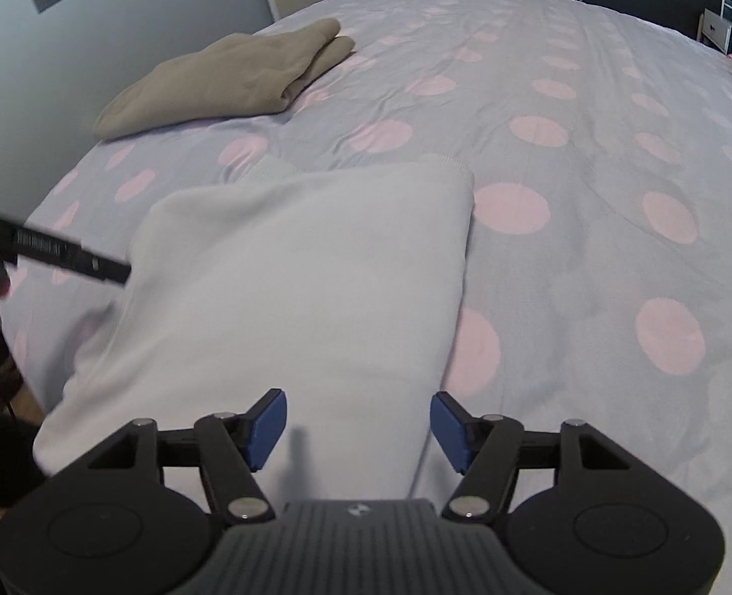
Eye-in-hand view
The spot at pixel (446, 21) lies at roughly 693 mm from the camera.
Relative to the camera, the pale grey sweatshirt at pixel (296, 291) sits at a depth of 240 mm.
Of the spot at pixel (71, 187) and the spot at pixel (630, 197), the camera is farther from the spot at pixel (71, 187).
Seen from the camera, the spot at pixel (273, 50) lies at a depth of 508 mm.
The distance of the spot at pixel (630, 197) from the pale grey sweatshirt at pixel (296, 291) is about 338 mm.
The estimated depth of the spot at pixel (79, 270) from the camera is 210 mm.
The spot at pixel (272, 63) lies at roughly 480 mm from the camera.
